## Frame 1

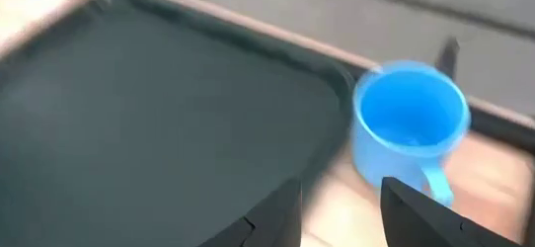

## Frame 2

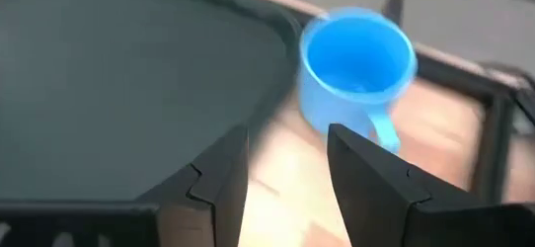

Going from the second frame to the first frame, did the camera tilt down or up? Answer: Up
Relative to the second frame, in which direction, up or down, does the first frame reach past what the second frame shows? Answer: Up
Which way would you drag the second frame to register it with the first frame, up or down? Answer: Down
